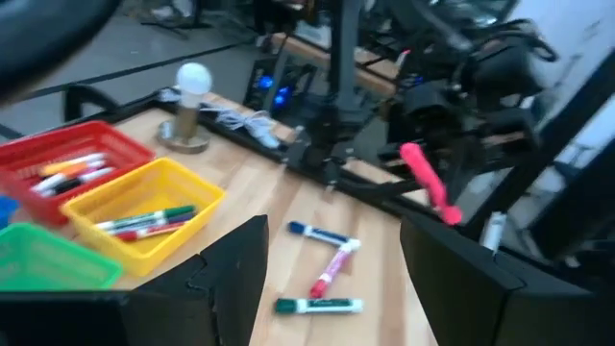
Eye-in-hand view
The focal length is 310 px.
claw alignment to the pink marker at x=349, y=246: right 5.3 cm / down 22.5 cm
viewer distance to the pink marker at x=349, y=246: 50.6 cm
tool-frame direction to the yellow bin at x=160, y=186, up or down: down
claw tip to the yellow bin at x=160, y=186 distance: 41.9 cm
